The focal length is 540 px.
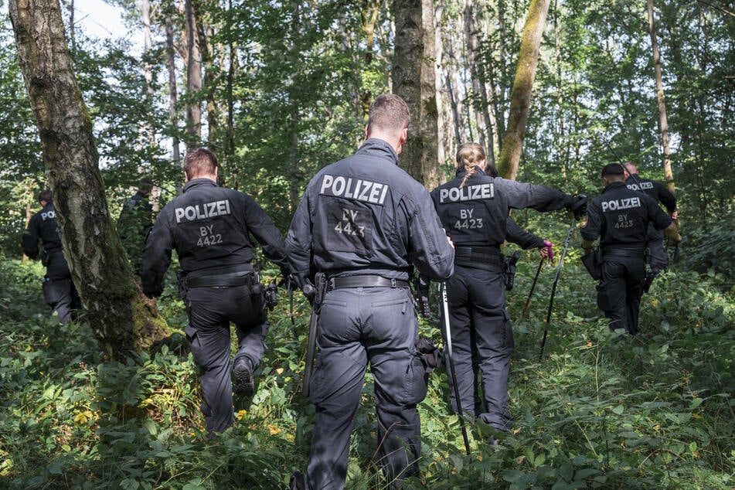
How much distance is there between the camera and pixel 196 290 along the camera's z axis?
14.2 feet

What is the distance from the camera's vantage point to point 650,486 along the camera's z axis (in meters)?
2.90

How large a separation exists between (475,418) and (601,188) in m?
13.8

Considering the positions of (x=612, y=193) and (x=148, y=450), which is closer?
(x=148, y=450)

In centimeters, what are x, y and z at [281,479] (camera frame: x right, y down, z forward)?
(-53, 146, 338)

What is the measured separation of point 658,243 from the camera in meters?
6.33

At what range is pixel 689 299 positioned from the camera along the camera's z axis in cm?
739

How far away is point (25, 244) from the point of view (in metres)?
8.09

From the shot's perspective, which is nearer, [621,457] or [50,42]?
[621,457]

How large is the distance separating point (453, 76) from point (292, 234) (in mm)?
31142

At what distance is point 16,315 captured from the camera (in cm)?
798

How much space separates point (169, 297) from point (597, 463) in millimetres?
7136

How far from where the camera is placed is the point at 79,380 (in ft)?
16.9

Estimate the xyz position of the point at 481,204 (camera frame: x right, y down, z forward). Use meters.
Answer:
(0.97, -0.34, 4.61)

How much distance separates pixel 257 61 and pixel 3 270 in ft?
22.5

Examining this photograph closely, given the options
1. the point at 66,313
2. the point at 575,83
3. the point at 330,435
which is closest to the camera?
the point at 330,435

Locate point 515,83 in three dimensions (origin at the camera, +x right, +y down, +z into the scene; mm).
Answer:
(2352, -2568, 8664)

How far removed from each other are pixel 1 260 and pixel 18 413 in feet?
26.2

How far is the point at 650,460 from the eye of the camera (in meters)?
3.31

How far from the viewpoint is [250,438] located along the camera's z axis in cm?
385

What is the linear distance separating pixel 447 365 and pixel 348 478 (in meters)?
1.73

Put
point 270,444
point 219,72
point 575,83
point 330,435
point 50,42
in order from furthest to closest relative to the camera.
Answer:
point 575,83 > point 219,72 > point 50,42 > point 270,444 > point 330,435

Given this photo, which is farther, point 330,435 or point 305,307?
point 305,307
